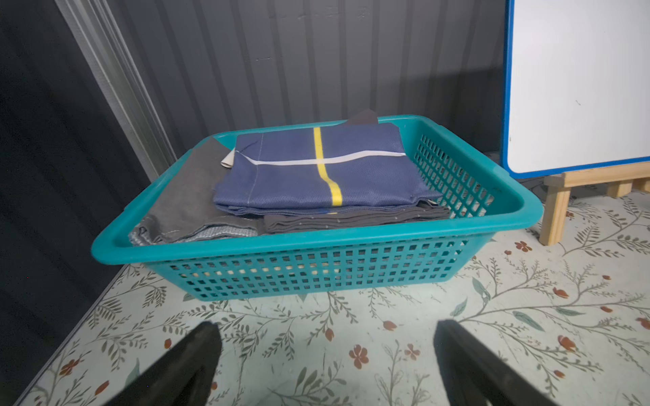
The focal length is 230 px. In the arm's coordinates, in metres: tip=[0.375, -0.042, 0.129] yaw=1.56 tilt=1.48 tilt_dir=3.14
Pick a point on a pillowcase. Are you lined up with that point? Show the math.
Pillowcase: at (317, 172)
Where the gripper would land if lowered straight down: below the picture
Error right in the picture ≈ -0.008 m
Error up in the picture ≈ 0.171 m
Picture right, in the arm's axes = (cos(yaw), sin(yaw)) = (cos(1.56), sin(1.56)) = (0.011, 1.000)
Picture up, in the arm's axes = (-sin(yaw), cos(yaw)) = (-1.000, 0.011)
Move = error right · picture right + error up · picture up = -0.008 · (0.011, 1.000) + 0.171 · (-1.000, 0.011) = (-0.171, -0.006) m
New position = tip + move = (0.375, -0.042) + (-0.171, -0.006) = (0.204, -0.048) m
Distance to move = √((-0.171)² + (-0.006)²) = 0.171 m
Lined up (within 0.02 m)? 0.171 ≥ 0.02, so no
